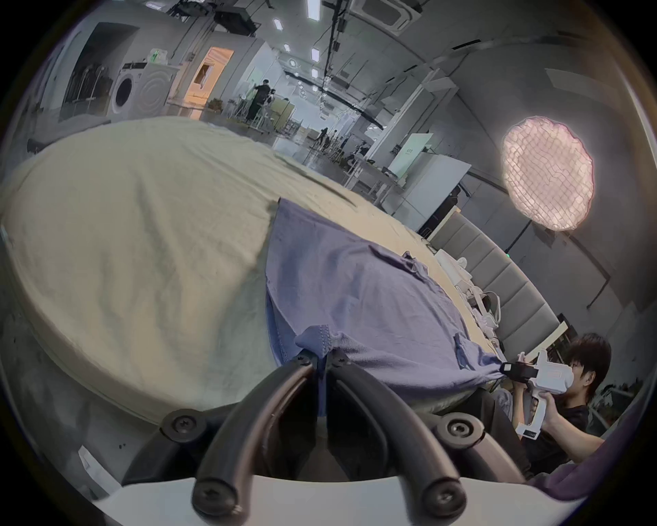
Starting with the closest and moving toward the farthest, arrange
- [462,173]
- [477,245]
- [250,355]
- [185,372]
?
[185,372] < [250,355] < [477,245] < [462,173]

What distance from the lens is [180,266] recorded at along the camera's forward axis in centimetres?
17.6

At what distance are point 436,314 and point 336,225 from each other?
353 mm

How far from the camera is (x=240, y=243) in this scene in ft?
0.85

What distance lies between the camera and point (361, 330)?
0.874 feet

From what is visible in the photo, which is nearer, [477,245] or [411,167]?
[477,245]

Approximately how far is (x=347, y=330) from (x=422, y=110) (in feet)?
23.59

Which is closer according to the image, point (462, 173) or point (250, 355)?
point (250, 355)

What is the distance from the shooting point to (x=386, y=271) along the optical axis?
1.535 feet

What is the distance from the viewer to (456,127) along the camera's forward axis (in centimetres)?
485.2

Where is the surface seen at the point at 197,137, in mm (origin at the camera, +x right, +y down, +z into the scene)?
(-489, -474, 514)

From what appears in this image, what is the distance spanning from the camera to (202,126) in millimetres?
669

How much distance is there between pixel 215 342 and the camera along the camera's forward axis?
0.487 ft

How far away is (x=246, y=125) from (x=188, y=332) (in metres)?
5.94

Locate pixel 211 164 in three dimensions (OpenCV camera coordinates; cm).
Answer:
(-30.1, -25.5, 39.8)

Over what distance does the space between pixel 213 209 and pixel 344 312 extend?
0.27m

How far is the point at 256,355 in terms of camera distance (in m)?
0.16

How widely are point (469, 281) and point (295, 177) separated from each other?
3.608 feet

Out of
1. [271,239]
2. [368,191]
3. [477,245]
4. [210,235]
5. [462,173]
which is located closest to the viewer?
[210,235]

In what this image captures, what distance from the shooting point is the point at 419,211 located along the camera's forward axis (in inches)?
123.39

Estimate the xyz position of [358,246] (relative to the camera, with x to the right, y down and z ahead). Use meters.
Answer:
(0.072, -0.043, 0.462)

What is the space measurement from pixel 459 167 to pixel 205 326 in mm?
3669

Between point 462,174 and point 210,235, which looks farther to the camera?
point 462,174
